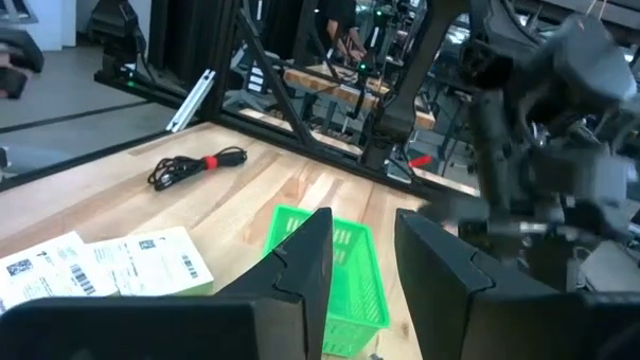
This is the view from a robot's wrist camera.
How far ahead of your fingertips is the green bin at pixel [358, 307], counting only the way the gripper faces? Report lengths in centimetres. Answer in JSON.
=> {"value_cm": 16.9}
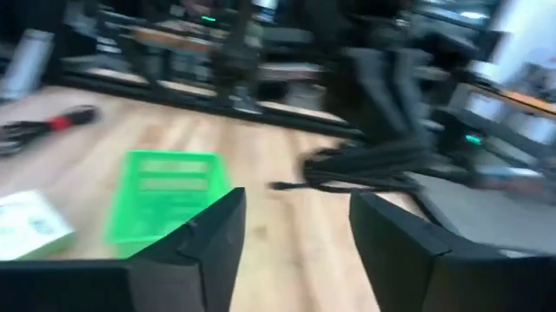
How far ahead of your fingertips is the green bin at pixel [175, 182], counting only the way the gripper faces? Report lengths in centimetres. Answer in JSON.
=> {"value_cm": 23.7}
